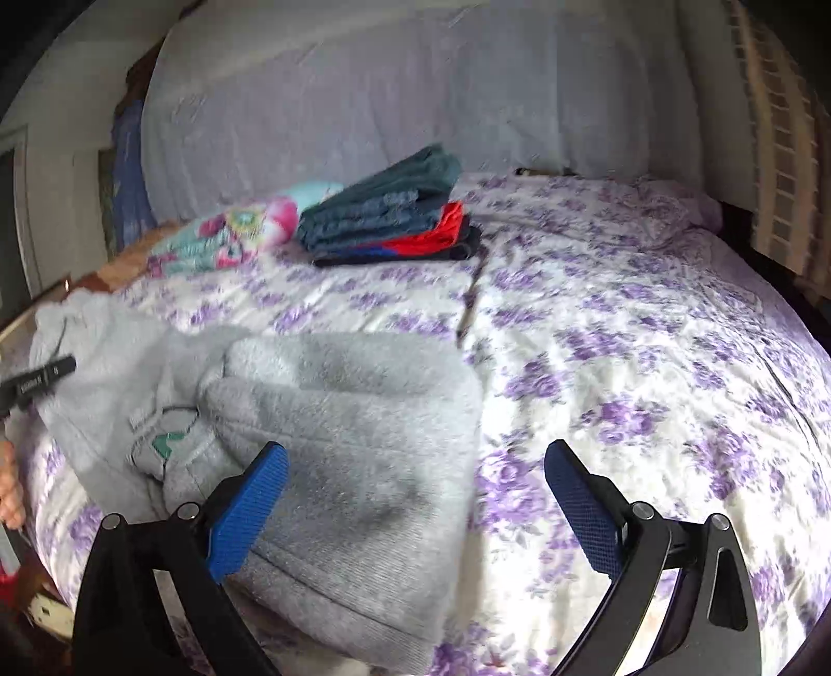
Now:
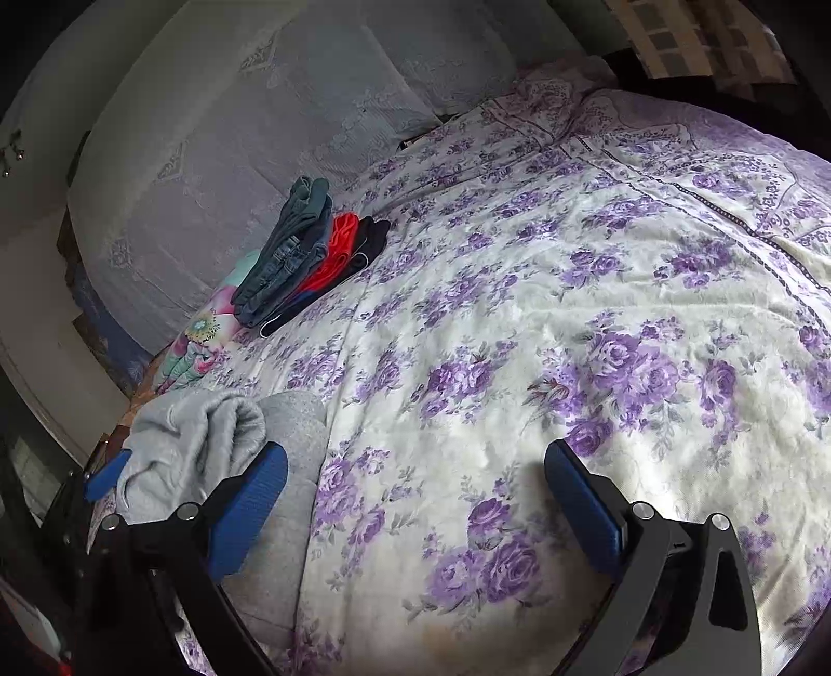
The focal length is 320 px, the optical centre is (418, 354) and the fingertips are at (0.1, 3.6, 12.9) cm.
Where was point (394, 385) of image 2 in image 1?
[558, 400]
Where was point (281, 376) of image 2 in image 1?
[372, 322]
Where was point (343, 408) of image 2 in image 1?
[494, 397]
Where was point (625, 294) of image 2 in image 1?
[730, 409]
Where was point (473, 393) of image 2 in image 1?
[641, 434]
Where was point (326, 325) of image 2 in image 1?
[434, 297]
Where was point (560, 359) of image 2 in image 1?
[699, 433]
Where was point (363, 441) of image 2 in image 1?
[538, 443]
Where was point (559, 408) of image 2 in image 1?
[704, 466]
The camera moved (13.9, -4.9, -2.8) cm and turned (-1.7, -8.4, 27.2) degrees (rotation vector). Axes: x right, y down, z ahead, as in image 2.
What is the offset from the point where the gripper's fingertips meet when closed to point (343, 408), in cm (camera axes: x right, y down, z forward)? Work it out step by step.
Match in image 1: (494, 397)
Lens distortion: small
Corrected for the turn = (494, 397) rotated by (1.7, 8.4, -27.2) degrees = (554, 337)
Disparity in x = 554 − 343 = 211 px
Pixels from centre = 554 − 418 = 136 px
Depth = (focal length × move right − pixels from centre × move ahead) / disparity = (320 × 13.9 − 136 × (-2.8)) / 211 = (4448 − (-380.8)) / 211 = 4828.8 / 211 = 22.9 cm
Right of the camera ≈ -5.5 cm
Down from the camera ≈ 4.0 cm
From the fingertips = (right, down, depth) − fingertips = (-5.5, 4.0, 22.9) − (0.1, 3.6, 12.9) = (-5.6, 0.4, 10.0) cm
Would closing now pinch that exact spot? no
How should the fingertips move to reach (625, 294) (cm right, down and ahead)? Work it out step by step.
Match in image 1: (730, 409)
Lens distortion: too large to triangulate
Depth ≈ 14.3 cm
Right of the camera ≈ 11.1 cm
Down from the camera ≈ -3.2 cm
From the fingertips = (right, down, depth) − fingertips = (11.1, -3.2, 14.3) − (0.1, 3.6, 12.9) = (11.0, -6.8, 1.4) cm
Would closing now pinch that exact spot? no
